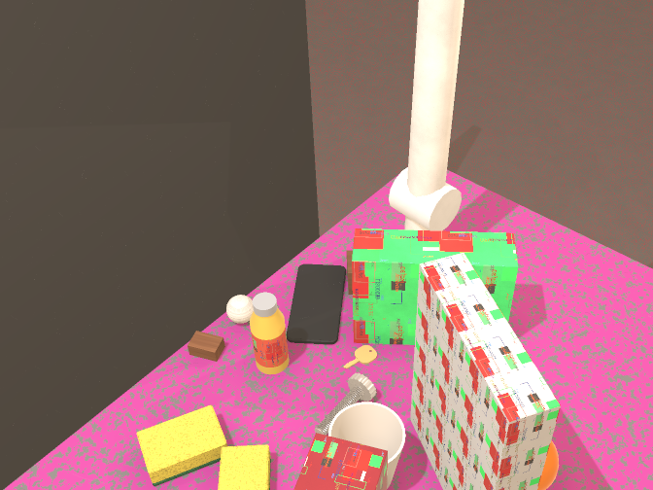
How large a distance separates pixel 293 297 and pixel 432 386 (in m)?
0.33

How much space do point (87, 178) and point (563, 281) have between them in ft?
2.35

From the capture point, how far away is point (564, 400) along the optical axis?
40.36 inches

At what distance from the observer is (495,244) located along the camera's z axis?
1.01 meters

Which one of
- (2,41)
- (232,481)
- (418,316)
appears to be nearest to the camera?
(418,316)

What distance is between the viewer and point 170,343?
1547mm

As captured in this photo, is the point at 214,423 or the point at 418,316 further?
the point at 214,423

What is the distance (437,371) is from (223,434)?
0.29 meters

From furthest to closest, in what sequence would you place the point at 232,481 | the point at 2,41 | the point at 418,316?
the point at 2,41 > the point at 232,481 > the point at 418,316

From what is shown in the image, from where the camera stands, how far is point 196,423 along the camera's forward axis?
38.81 inches

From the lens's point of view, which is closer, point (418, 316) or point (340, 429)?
point (418, 316)

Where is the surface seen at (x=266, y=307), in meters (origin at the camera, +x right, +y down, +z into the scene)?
(-0.073, 0.077, 0.999)

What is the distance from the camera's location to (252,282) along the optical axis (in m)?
1.67

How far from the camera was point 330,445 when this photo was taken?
753 mm

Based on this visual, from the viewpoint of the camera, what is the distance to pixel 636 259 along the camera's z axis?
2.48 metres

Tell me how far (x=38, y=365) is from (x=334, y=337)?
1.686ft

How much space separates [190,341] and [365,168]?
182.8 centimetres

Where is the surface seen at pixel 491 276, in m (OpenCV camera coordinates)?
(0.204, 0.039, 0.995)

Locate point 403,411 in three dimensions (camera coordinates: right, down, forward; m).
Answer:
(0.098, 0.212, 1.023)

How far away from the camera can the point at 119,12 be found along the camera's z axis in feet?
3.67

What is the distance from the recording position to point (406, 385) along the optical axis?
1.05 m

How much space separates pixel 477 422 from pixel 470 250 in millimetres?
292
